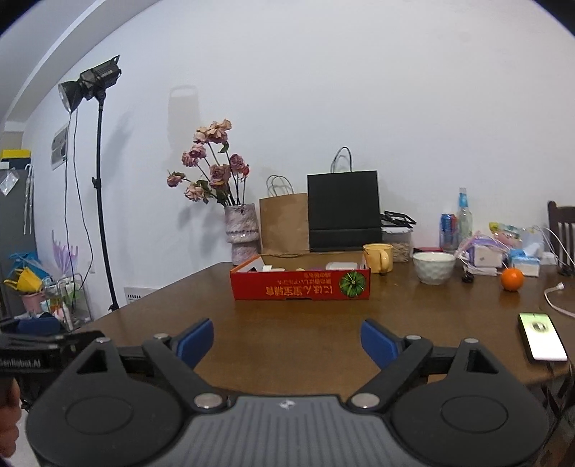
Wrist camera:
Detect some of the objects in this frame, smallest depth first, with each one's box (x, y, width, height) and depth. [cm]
- orange fruit: [501, 268, 23, 24]; 46.9 cm
- red cardboard box: [230, 251, 140, 49]; 59.0 cm
- white bowl: [413, 252, 42, 33]; 59.4 cm
- yellow mug: [363, 244, 30, 30]; 75.8 cm
- clear glass bottle: [457, 188, 16, 53]; 82.4 cm
- blue soda can: [440, 213, 18, 40]; 84.8 cm
- black paper bag: [308, 171, 74, 81]; 89.7 cm
- flower vase: [224, 203, 35, 62]; 100.5 cm
- brown paper bag: [259, 175, 50, 80]; 101.5 cm

